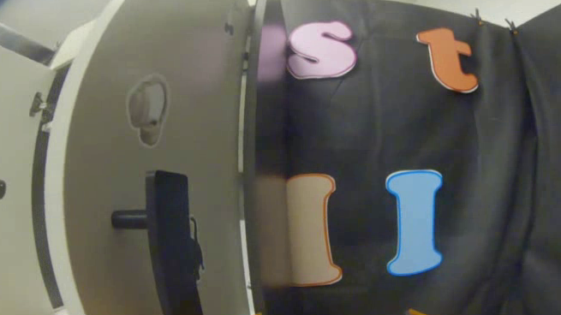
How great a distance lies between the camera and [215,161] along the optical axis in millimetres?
293

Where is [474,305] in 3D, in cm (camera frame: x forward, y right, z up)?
(55.4, 57.5, -48.9)

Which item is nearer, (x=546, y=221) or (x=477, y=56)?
(x=546, y=221)

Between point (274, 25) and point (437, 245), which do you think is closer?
point (274, 25)

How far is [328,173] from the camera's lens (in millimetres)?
674

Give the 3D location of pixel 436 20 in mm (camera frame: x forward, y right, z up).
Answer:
(732, 489, 570)

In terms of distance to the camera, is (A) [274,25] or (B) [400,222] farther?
(B) [400,222]

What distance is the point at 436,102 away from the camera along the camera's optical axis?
0.676 m

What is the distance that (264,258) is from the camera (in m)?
0.344

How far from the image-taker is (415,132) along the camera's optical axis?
26.35 inches

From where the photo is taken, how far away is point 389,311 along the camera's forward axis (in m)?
0.598

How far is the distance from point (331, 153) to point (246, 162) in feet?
1.242

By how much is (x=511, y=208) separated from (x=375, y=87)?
0.574m

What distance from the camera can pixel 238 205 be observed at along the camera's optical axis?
338 millimetres

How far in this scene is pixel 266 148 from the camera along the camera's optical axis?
419 millimetres

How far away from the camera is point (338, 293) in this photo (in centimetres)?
62.5

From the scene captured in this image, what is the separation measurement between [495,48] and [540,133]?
38.1 cm

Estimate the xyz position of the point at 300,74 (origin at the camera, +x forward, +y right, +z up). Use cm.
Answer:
(72.4, 4.5, 25.8)

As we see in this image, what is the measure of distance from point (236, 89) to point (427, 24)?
766 mm

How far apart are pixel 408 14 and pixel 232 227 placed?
2.986 feet

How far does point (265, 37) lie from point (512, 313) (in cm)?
110.2
